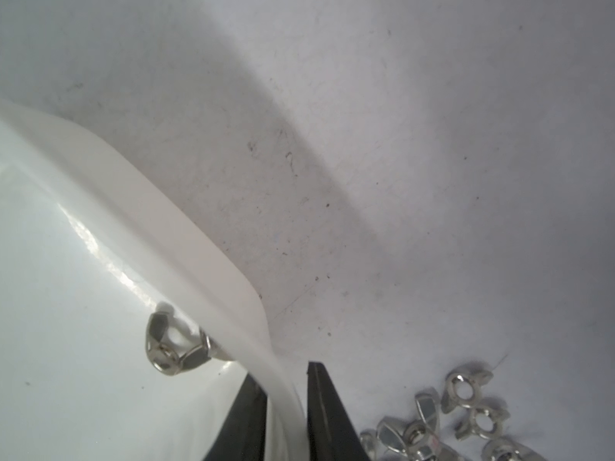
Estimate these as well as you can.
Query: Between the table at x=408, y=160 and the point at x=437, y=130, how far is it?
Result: 1.8 cm
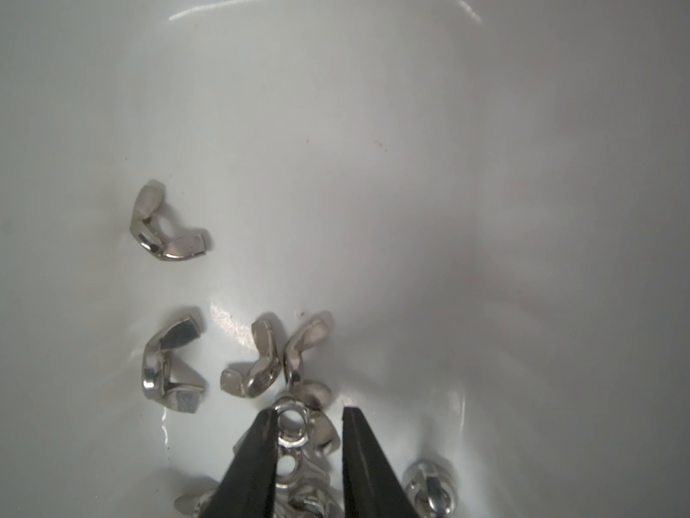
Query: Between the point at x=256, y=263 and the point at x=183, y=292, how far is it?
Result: 3.4 cm
